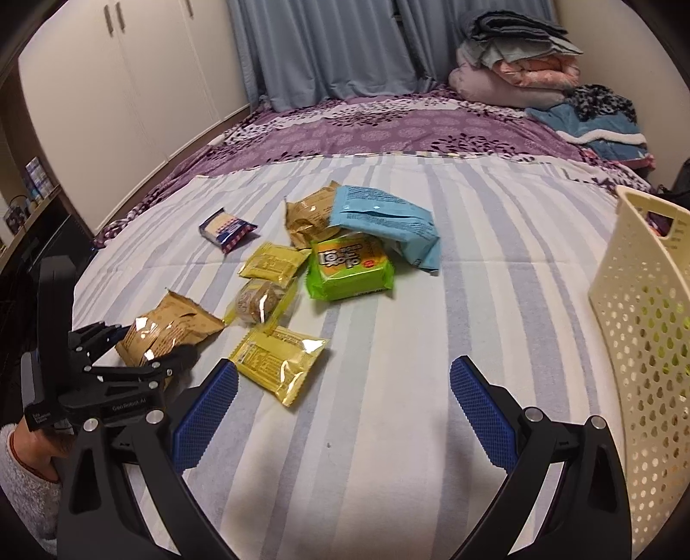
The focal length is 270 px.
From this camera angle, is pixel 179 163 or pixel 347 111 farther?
pixel 347 111

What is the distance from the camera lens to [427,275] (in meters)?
0.226

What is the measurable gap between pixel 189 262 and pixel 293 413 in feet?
0.866

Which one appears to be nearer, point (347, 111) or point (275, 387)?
point (275, 387)

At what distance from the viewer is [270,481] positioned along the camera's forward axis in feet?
0.421

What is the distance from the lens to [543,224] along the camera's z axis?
0.244 meters

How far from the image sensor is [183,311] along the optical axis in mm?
216

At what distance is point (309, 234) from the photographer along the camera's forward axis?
276 millimetres

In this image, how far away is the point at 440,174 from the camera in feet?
1.253

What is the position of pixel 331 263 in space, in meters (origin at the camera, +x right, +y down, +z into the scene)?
(-0.011, -0.017, 0.223)

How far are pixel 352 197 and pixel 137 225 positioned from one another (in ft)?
2.055

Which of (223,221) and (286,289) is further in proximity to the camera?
(223,221)

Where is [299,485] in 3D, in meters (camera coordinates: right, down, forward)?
(-0.027, 0.122, 0.126)

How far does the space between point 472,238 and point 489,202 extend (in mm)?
90

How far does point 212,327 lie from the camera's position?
222 mm

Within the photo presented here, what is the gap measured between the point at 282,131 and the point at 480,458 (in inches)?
46.24

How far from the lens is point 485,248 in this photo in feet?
0.772
